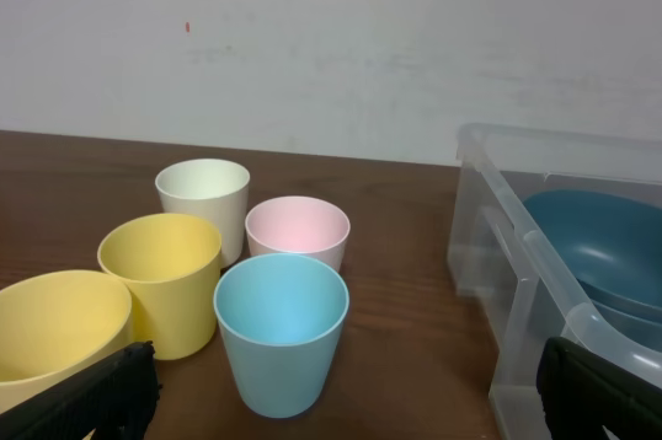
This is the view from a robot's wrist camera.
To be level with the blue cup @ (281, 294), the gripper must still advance 15.7 centimetres.
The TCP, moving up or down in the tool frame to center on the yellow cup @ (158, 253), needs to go 9.0 centimetres down.
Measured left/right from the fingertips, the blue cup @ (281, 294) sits 4.1 centimetres left.
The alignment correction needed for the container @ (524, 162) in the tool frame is 17.0 centimetres right and 4.2 centimetres down.
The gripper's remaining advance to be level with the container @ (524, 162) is 28.4 centimetres.
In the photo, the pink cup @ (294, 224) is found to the left of the gripper.
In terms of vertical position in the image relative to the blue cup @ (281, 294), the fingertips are further down.
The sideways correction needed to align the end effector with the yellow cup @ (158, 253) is 14.3 centimetres left.
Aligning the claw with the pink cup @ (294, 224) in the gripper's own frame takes 4.2 centimetres left and 9.4 centimetres down.
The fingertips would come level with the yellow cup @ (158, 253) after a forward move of 19.8 centimetres.
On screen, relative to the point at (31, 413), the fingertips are higher.
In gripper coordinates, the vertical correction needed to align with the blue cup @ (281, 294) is 9.7 centimetres down.
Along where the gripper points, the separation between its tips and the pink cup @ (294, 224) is 25.9 centimetres.
